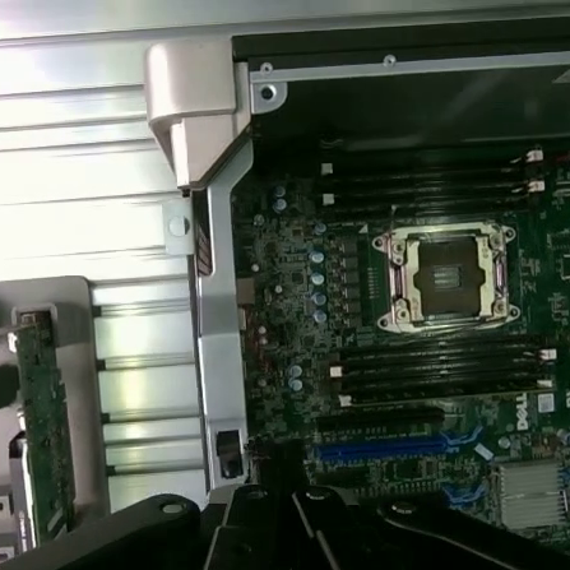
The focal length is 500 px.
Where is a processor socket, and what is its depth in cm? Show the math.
Pixel: (448, 268)
Endpoints: (389, 280), (506, 273)
Apparent span = sqrt((506 - 389)**2 + (280 - 273)**2) = 117 px
Actual span ~ 8.3 cm
Distance = focal length * actual span / apparent span = 500 * 8.3 / 117 = 35.5 cm
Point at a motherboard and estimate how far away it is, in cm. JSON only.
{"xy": [443, 332], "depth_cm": 35.0}
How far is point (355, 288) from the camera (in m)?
0.344
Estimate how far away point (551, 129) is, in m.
0.329
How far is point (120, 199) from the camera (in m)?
0.363
